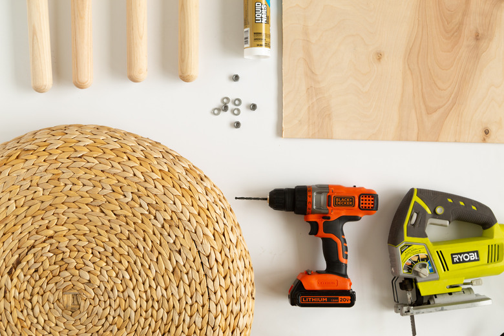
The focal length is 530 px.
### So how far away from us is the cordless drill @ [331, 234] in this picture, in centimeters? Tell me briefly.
It's 85.7 centimetres away.

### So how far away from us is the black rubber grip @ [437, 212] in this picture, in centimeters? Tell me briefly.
It's 88.4 centimetres away.

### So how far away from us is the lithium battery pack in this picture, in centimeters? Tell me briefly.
It's 84.4 centimetres away.

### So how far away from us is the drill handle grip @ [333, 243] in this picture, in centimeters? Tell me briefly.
It's 85.7 centimetres away.

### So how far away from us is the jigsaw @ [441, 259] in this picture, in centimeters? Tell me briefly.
It's 87.6 centimetres away.

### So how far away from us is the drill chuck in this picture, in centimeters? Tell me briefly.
It's 85.3 centimetres away.

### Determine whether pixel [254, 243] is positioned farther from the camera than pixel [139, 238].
yes

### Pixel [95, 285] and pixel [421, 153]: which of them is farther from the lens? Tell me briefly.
It's pixel [421, 153].

